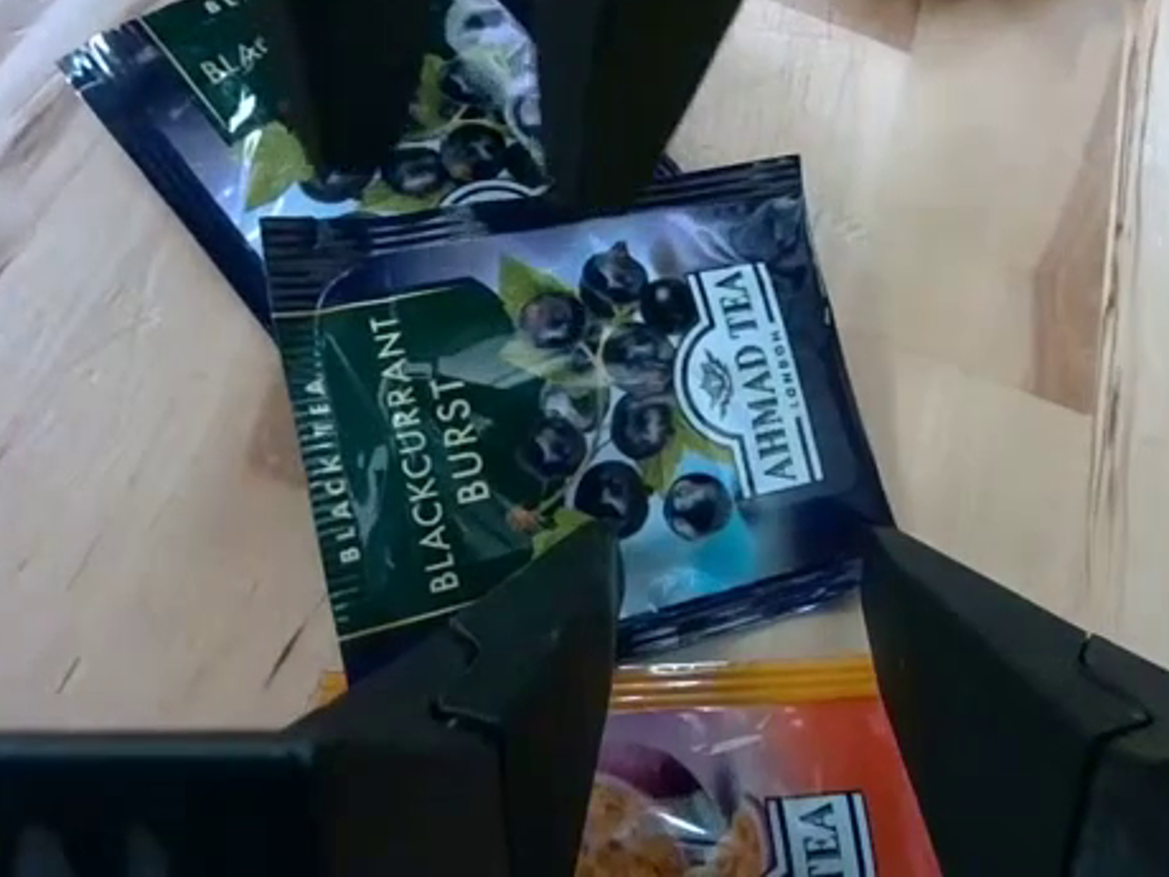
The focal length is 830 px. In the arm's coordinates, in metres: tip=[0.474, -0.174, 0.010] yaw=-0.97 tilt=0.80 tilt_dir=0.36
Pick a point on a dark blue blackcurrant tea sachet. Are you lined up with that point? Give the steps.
Dark blue blackcurrant tea sachet: at (573, 397)
Where the gripper would land, going straight down: (755, 569)
Gap right in the image ≈ -0.026 m
Gap up in the image ≈ 0.019 m
Image right, in the arm's axes = (cos(yaw), sin(yaw)) = (cos(-0.97), sin(-0.97)) = (0.565, -0.825)
Image up, in the arm's axes = (-sin(yaw), cos(yaw)) = (0.825, 0.565)
Move = gap right × image right + gap up × image up = -0.026 × (0.565, -0.825) + 0.019 × (0.825, 0.565) = (0.001, 0.032) m
Target = tip + move = (0.474, -0.174) + (0.001, 0.032) = (0.475, -0.142) m
Distance to move = √(0.001² + 0.032²) = 0.032 m
Lined up (within 0.02 m)? 0.032 ≥ 0.02, so no
